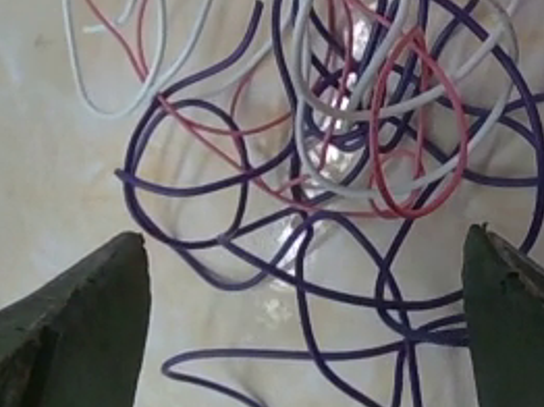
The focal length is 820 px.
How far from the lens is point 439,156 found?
0.598ft

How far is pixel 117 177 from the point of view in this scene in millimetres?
243

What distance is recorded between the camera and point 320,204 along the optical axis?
0.664 ft

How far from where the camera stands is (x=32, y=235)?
0.879 ft

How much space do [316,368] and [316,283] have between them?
2.1 cm

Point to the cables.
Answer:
[349, 82]

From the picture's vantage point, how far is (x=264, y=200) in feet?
0.697

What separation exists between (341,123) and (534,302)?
0.093m

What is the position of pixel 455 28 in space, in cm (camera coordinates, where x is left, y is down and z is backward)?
(-4.1, -3.9, -17.7)

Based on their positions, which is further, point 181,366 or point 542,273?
point 181,366

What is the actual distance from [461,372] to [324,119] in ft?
0.219

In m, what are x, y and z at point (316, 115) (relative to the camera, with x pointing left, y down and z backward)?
(-0.011, -0.022, -0.196)

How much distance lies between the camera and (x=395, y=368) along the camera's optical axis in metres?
0.194

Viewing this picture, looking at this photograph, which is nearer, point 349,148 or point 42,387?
point 42,387

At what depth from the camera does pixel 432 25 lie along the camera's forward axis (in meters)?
0.181

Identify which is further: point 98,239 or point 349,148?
point 98,239

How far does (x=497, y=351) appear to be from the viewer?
0.122 meters

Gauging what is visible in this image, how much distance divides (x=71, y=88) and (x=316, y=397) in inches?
4.70
